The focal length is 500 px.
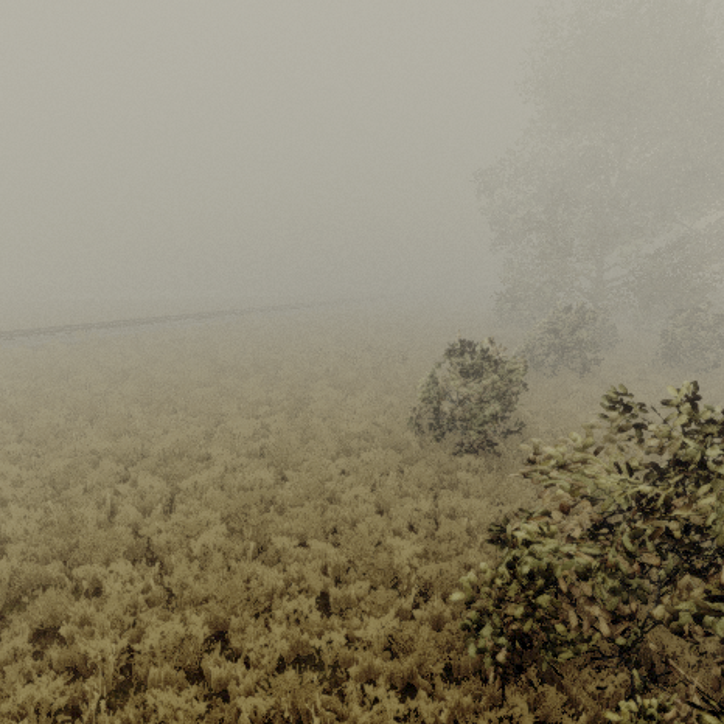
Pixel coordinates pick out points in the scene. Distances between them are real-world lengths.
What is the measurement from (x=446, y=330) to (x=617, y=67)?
1652cm

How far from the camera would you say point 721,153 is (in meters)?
29.0

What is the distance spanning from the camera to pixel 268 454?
1222 centimetres

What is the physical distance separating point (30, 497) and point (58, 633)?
158 inches

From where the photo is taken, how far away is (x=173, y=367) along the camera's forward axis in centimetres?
2043

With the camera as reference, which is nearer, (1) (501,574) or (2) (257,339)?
(1) (501,574)

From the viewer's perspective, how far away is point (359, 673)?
5653 millimetres

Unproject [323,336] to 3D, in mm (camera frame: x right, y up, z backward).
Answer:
(-2361, 1435, -29611)

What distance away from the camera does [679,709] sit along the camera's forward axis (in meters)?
4.90

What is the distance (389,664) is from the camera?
5649 millimetres

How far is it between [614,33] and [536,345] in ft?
62.7

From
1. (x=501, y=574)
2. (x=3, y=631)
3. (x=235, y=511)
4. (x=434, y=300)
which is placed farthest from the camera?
(x=434, y=300)

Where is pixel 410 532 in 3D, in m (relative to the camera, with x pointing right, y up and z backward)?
(0.88, -3.19, -9.17)

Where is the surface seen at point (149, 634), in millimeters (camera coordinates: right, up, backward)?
(-2484, -3196, -5427)

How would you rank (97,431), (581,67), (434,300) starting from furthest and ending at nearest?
(434,300)
(581,67)
(97,431)

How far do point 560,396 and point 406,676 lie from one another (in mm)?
14133

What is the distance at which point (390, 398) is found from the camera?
1675 centimetres

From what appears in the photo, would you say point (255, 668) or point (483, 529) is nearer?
point (255, 668)

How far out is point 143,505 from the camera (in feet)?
29.8

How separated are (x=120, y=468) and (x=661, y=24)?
31.1 m

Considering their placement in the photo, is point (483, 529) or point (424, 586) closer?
point (424, 586)
